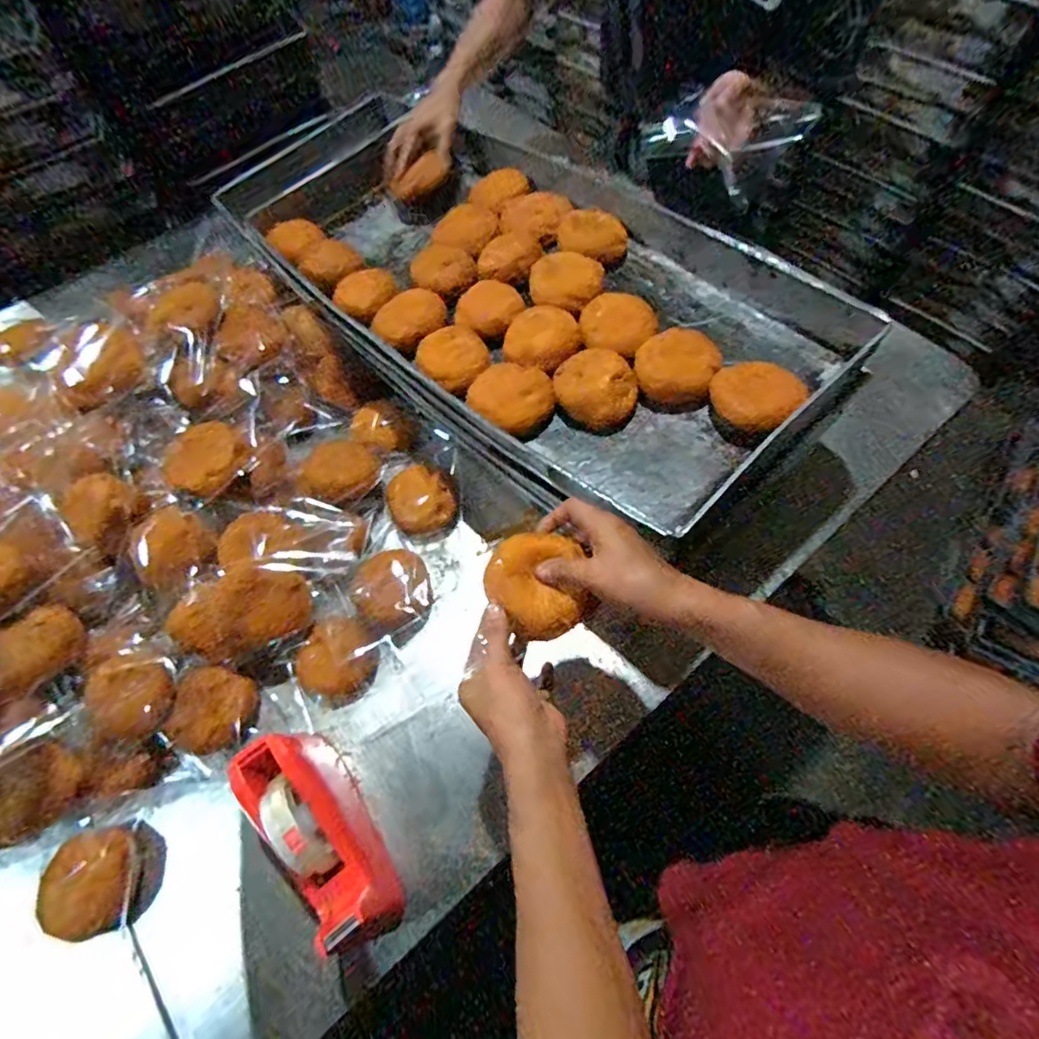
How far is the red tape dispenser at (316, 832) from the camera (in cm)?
53.9
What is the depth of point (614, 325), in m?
0.66
